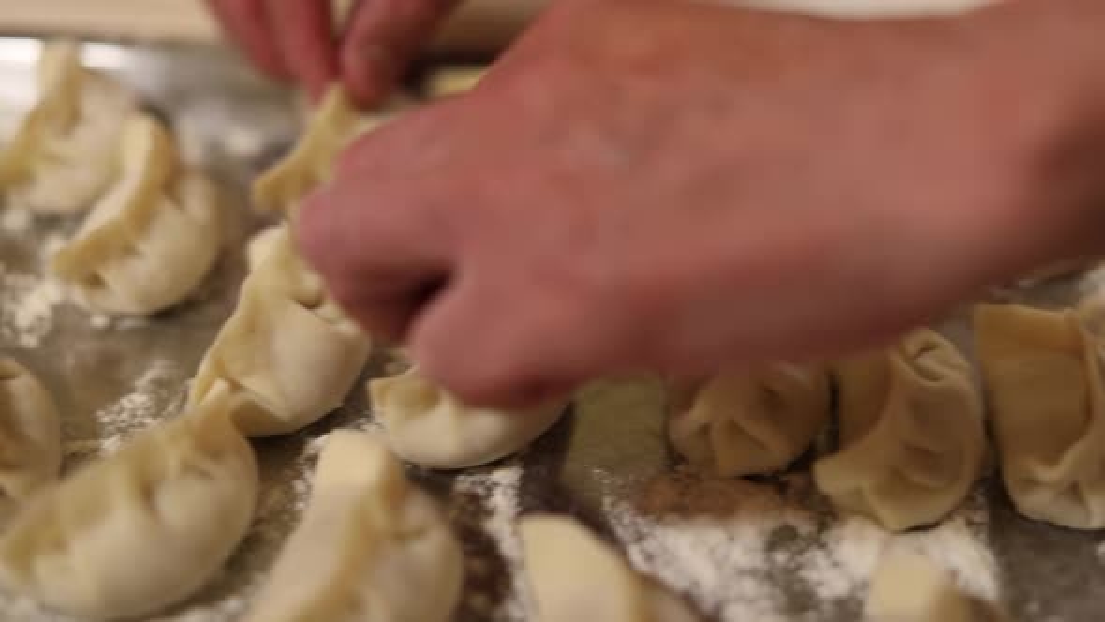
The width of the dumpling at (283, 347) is 2 inches.
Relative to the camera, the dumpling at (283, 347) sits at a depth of 22 inches.
